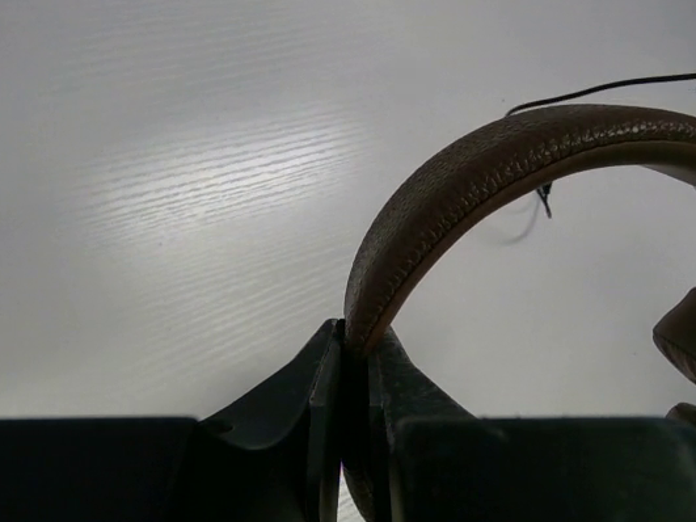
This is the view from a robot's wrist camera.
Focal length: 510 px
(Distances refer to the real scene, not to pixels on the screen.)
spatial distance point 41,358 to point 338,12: 27cm
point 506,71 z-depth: 40cm
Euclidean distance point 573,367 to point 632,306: 9cm
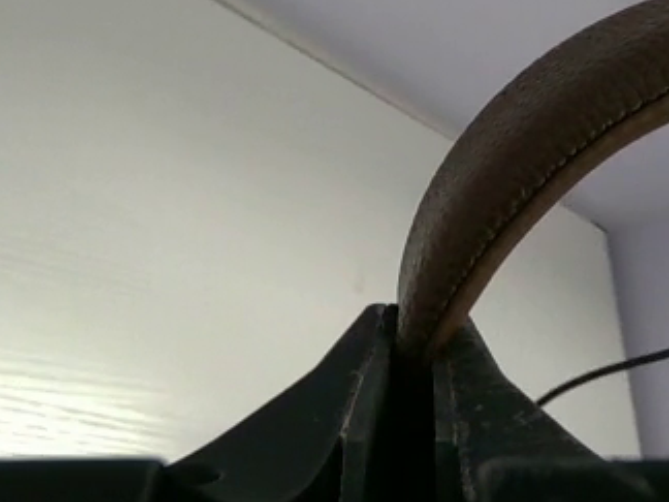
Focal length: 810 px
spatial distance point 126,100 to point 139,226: 8cm
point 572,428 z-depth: 79cm
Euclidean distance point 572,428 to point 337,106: 40cm
